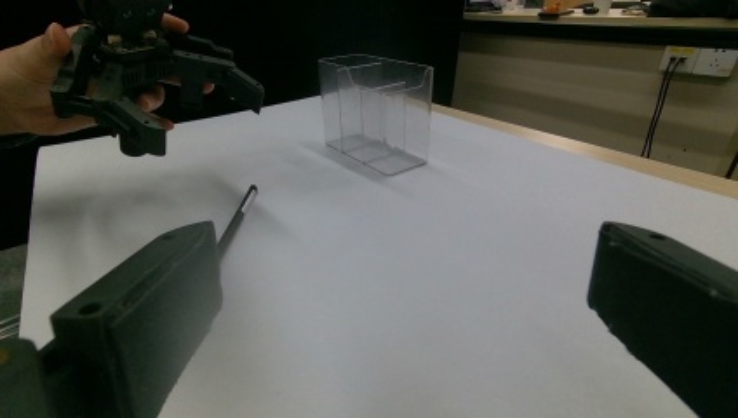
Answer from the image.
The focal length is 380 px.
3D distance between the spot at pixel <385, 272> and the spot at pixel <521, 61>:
144.0 centimetres
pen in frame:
Y
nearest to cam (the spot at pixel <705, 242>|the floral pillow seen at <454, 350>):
Not visible
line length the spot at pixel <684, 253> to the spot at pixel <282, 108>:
62.5 centimetres
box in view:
Y
